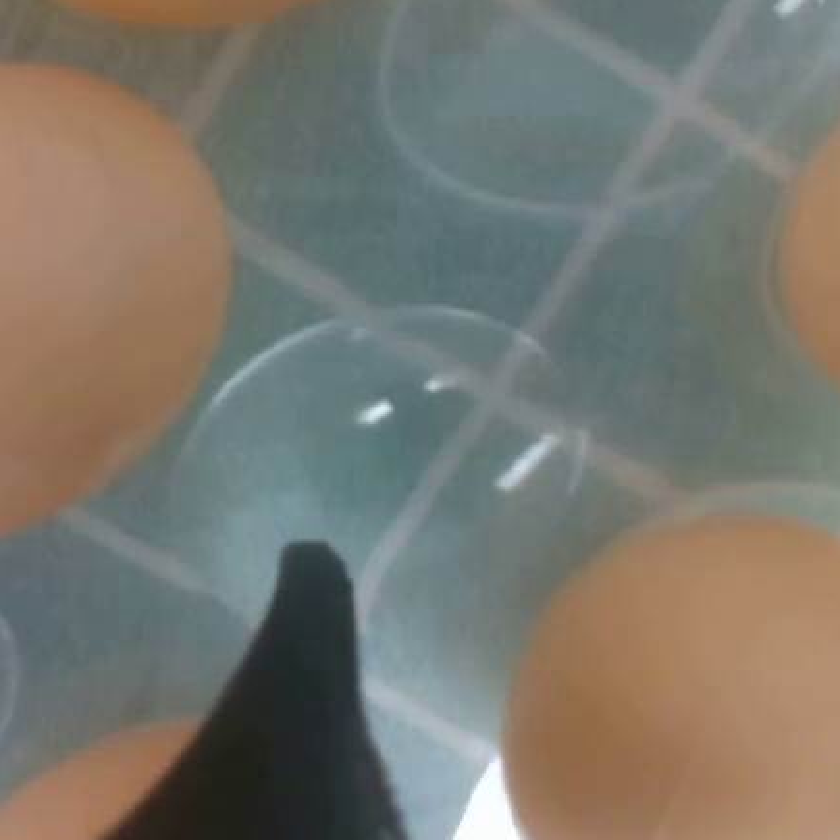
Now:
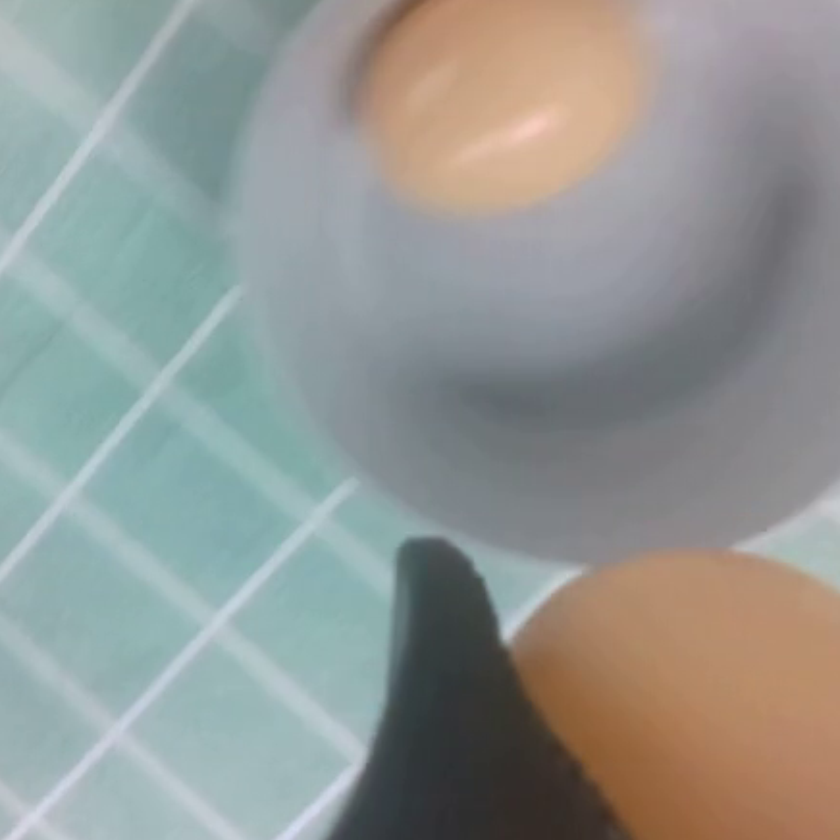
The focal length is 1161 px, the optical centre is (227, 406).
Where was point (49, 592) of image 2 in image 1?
out of view
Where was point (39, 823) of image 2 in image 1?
out of view
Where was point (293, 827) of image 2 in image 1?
out of view
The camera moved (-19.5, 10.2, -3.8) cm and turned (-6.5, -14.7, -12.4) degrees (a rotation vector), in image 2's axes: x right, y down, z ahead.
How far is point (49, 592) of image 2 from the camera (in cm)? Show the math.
In image 1: out of view, so can't triangulate
Depth ≈ 29.7 cm
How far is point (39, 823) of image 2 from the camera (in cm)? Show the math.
In image 1: out of view, so can't triangulate
Depth ≈ 31.3 cm
